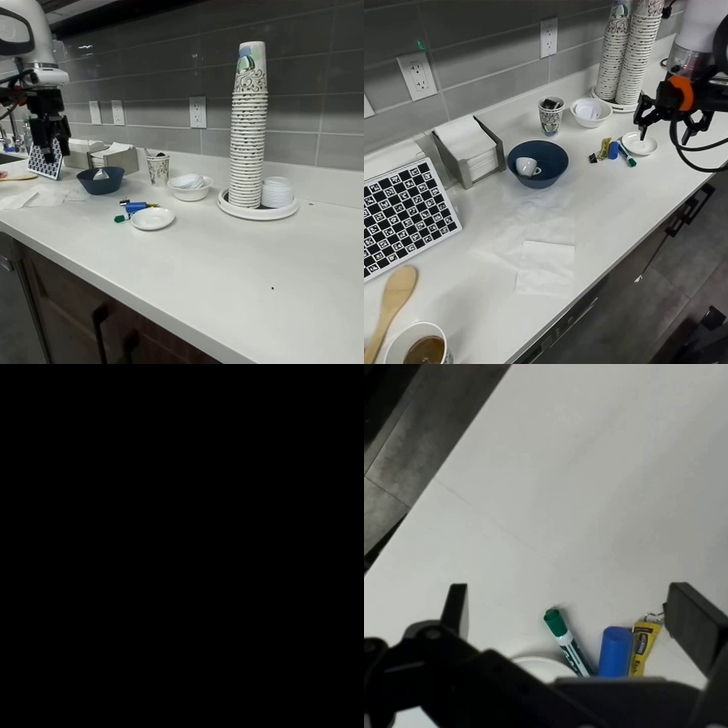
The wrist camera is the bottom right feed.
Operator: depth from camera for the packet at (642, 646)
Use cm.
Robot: 39.7 cm.
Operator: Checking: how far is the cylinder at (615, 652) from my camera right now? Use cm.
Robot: 37.6 cm.
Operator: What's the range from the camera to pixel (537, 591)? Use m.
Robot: 0.377 m.
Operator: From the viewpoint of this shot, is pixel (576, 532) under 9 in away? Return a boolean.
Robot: False
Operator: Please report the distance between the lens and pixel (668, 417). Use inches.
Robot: 12.8 in.
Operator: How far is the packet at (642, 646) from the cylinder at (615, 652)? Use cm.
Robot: 3.7 cm.
